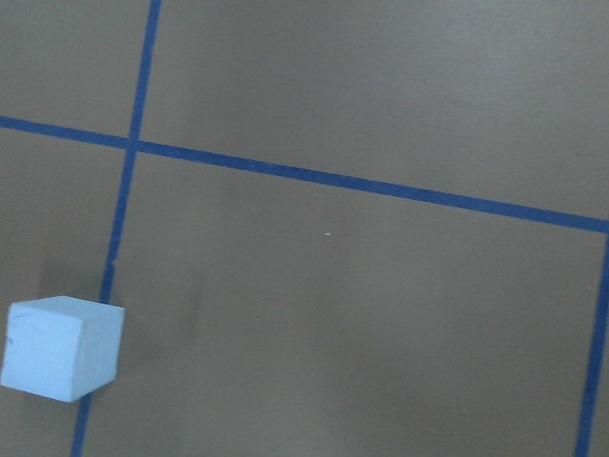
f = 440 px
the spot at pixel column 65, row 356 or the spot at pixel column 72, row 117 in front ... the spot at pixel column 65, row 356
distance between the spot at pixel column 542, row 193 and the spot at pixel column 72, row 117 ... 40.6 cm
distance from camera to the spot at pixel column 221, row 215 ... 37.4 cm
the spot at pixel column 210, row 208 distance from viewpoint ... 37.6 cm
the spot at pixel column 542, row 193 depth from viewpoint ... 34.6 cm
